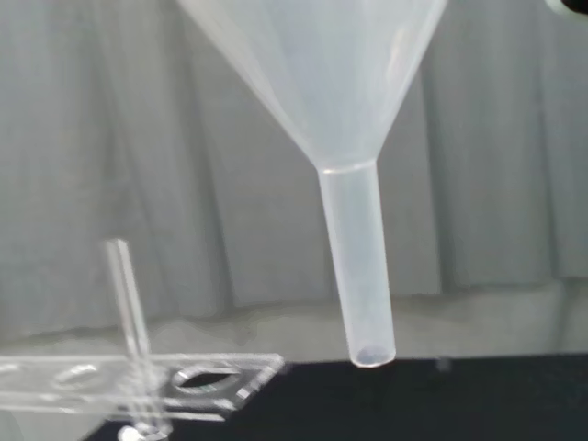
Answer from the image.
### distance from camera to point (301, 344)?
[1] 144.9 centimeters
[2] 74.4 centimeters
[1]

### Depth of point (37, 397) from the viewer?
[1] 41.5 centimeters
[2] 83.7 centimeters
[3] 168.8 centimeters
[1]

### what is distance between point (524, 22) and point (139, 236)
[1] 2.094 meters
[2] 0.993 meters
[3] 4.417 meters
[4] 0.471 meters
[2]

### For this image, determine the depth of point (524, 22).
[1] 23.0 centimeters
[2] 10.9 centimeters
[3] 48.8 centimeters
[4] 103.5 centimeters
[4]

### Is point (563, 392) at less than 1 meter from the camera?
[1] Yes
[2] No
[1]

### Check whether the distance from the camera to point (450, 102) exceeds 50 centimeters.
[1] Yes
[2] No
[1]

